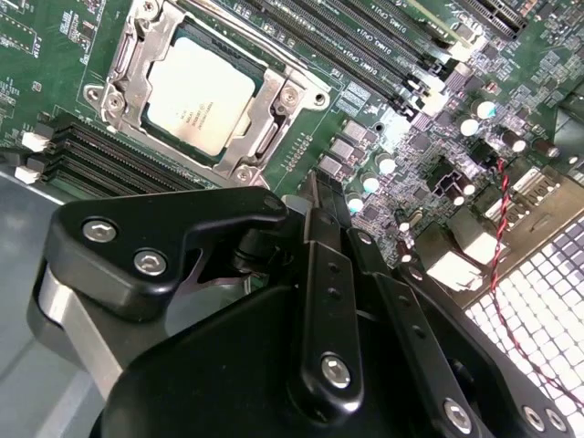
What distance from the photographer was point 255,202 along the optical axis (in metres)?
0.11

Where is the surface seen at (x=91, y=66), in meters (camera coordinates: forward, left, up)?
(0.167, 0.093, 0.070)

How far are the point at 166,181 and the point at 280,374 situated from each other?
0.15 metres

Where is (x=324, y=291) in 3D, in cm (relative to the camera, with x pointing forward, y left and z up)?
(8.3, -0.8, -1.7)

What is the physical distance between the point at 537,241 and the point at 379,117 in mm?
92

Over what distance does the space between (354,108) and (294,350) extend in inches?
5.15

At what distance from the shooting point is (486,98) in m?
0.17

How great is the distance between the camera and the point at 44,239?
17.7cm

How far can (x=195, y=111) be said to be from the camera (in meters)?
0.17

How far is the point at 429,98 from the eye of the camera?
15.1cm

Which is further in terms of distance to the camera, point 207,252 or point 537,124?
point 537,124

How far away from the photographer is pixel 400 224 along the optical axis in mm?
188

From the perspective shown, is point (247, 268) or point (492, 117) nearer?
point (247, 268)

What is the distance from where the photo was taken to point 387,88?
0.16m

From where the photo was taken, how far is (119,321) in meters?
0.07

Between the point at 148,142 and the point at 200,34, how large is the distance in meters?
0.06

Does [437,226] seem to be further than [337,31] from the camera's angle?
Yes

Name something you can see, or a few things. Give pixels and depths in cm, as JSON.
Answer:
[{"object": "cpu cover", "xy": [273, 127], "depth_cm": 17.1}]
